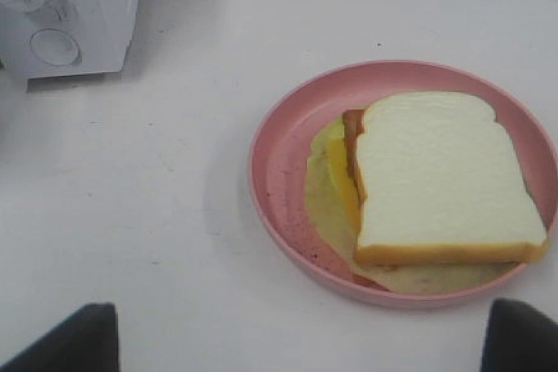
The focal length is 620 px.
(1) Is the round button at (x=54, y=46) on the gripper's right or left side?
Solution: Left!
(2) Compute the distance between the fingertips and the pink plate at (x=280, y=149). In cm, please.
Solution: It's 34.6 cm.
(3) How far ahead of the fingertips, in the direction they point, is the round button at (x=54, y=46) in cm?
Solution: 39.7 cm along the approach axis.
